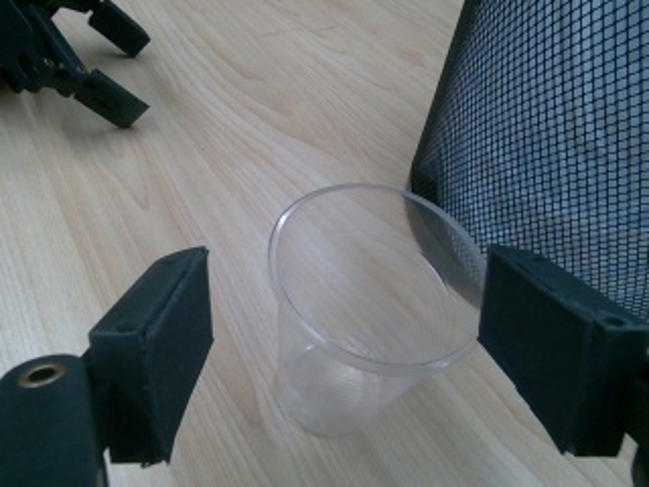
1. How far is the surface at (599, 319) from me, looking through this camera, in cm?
7.1 centimetres
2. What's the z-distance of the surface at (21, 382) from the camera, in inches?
2.4 inches
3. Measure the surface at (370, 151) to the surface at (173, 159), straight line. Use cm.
13.6 centimetres
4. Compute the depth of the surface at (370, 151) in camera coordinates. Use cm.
31.9 centimetres
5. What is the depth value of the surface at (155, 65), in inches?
13.6 inches
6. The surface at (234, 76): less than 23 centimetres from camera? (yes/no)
No
